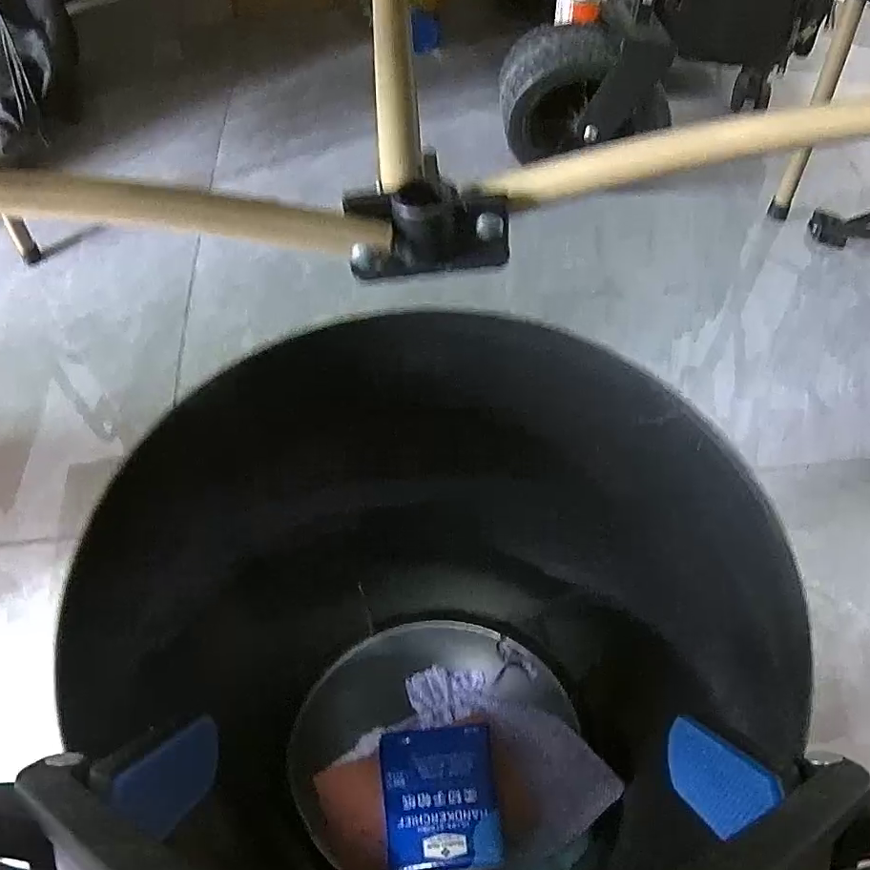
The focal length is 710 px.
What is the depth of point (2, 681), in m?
0.453
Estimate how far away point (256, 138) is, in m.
0.729
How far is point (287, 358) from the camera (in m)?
0.231
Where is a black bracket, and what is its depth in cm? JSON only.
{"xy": [431, 230], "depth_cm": 19.7}
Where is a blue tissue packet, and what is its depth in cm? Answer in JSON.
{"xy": [441, 799], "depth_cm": 32.5}
